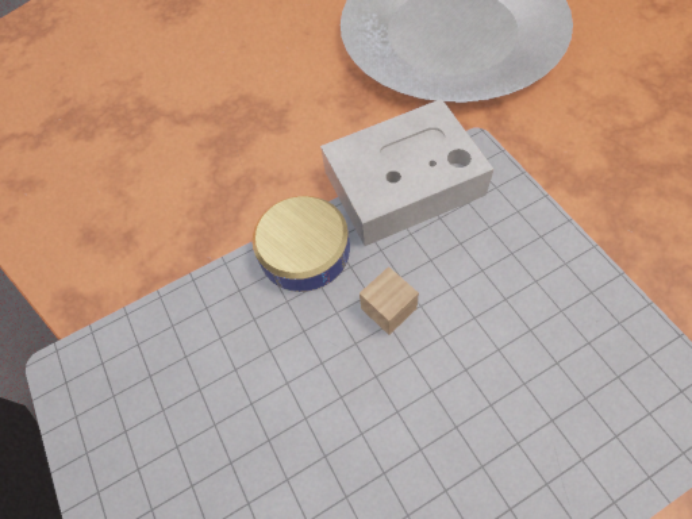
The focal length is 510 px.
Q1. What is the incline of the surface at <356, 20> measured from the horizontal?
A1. 16 deg

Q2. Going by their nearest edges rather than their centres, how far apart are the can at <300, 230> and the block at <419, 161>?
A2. 1 cm

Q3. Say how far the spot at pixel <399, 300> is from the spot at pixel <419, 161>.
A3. 14 cm

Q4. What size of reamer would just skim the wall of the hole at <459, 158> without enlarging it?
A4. 2 cm

